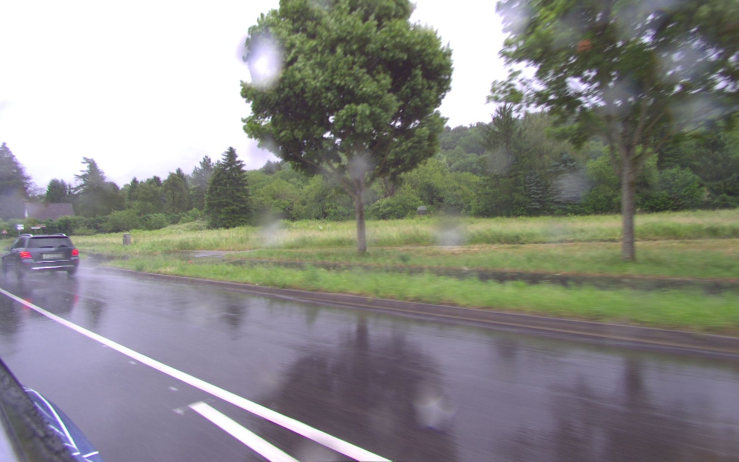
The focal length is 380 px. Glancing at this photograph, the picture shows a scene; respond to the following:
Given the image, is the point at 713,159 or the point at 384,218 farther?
the point at 384,218

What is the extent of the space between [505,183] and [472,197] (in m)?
13.1

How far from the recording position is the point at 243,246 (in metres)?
26.4

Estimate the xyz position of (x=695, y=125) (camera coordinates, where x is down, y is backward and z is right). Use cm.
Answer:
(-266, -1009, 871)

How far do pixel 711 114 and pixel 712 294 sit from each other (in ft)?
19.6

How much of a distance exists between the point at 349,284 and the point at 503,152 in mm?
53590

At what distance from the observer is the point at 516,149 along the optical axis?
2200 inches

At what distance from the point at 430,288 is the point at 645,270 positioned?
5.53 metres

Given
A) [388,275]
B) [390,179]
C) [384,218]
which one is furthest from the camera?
[384,218]

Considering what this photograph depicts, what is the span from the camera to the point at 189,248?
1020 inches

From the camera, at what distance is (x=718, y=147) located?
47219 mm

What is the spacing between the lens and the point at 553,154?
54.0 meters

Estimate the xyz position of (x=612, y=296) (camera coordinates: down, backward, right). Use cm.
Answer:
(107, -632, 410)

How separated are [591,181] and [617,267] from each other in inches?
1988

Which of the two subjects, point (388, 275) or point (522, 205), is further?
point (522, 205)

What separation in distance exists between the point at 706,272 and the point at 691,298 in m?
4.18

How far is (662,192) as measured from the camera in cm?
4757

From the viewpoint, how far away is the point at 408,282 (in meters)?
8.24

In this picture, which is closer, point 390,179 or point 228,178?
point 390,179

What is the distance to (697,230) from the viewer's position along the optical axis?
63.0ft

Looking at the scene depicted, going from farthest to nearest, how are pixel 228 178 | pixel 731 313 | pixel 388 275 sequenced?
pixel 228 178
pixel 388 275
pixel 731 313

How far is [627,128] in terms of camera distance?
10.9 meters

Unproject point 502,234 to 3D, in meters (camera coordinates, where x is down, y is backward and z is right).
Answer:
(0.25, -21.53, 7.80)
